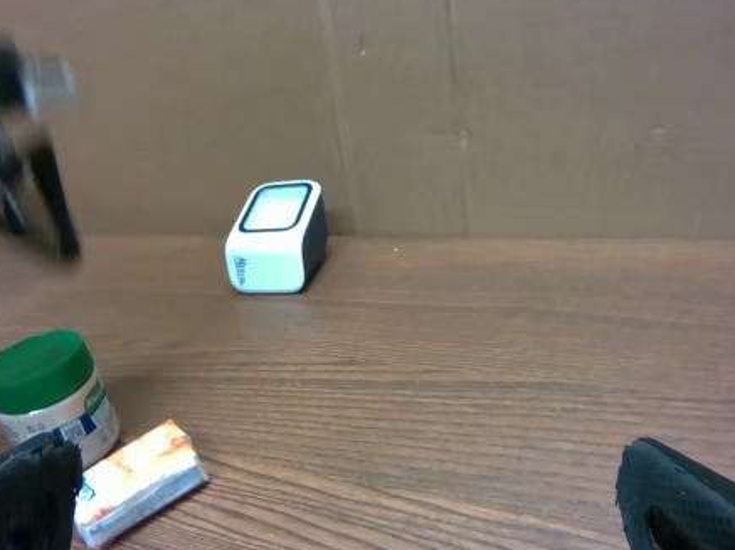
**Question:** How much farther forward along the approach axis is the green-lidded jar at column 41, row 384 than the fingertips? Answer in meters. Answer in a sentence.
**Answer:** Depth-wise, along the approach, the green-lidded jar at column 41, row 384 lies in front of the fingers by 0.205 meters.

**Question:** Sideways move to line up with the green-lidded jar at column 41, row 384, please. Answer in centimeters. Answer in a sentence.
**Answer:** The lateral move that lines the hand up with the green-lidded jar at column 41, row 384 is 20.2 centimeters to the left.

